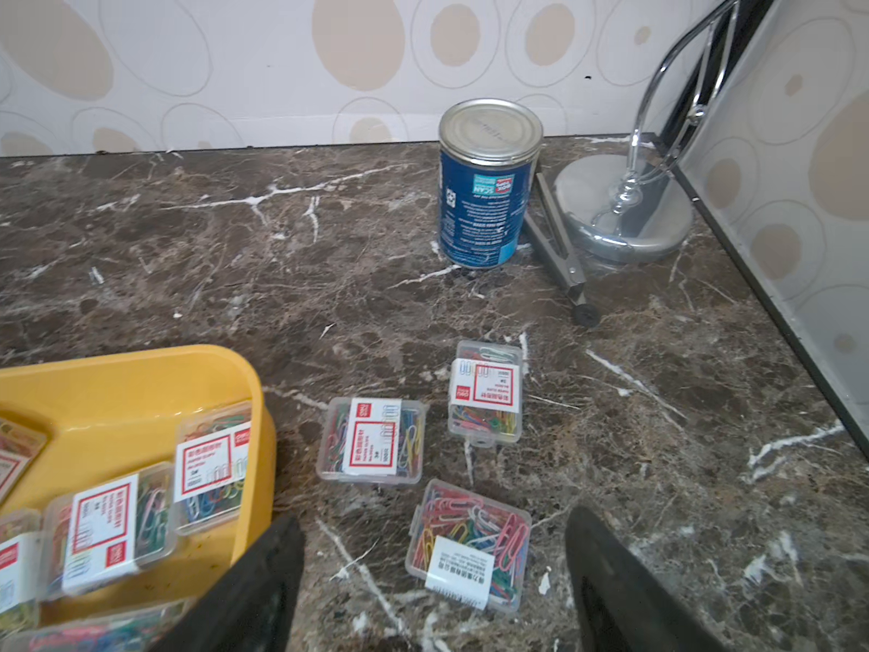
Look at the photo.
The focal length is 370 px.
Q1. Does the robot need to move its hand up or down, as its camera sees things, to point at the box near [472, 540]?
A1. Down.

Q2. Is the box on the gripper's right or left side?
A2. Right.

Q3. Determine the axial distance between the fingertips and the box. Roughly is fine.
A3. Around 8 cm.

